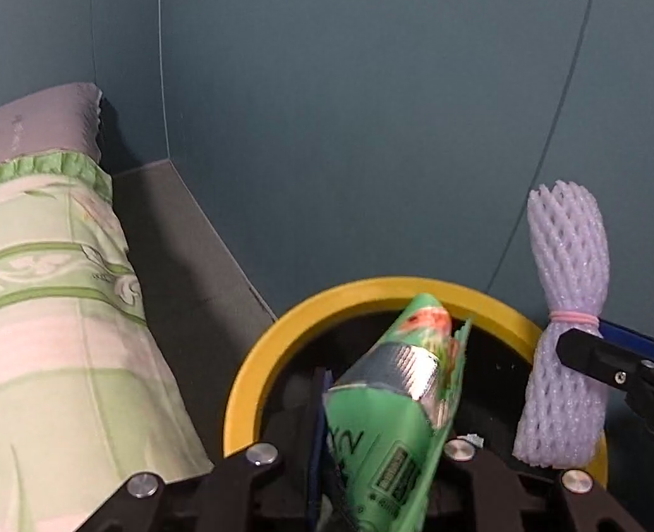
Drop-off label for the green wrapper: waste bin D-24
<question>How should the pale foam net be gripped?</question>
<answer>Hold it gently around the tied middle so the soft foam doesn't tear.</answer>
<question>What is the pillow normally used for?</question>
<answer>Resting your head on.</answer>
<question>Of point (441, 86) and the green snack wrapper at (400, 422), which one is farther from the camera?</question>
<answer>point (441, 86)</answer>
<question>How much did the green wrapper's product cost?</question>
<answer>The photo can't tell me that.</answer>
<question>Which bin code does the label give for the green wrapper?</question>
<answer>The label says the green wrapper goes in waste bin D-24.</answer>
